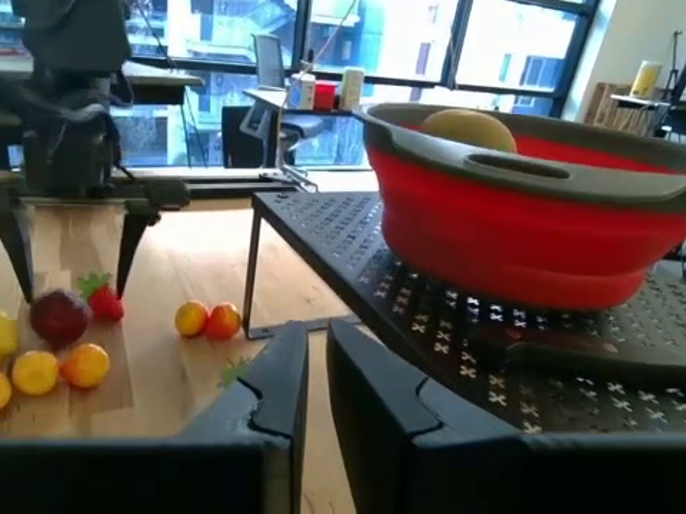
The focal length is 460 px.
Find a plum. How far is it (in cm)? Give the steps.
Location: (59, 317)
Edge pixels: (39, 334), (80, 300)
Span in pixels = √((80 - 39)² + (334 - 300)²) = 53 px
Real span ≈ 4.1 cm
Depth = focal length × real span / span in pixels = 460 × 4.1 / 53 = 35.6 cm
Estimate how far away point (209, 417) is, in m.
0.062
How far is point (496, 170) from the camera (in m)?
0.167
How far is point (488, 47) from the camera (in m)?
3.745
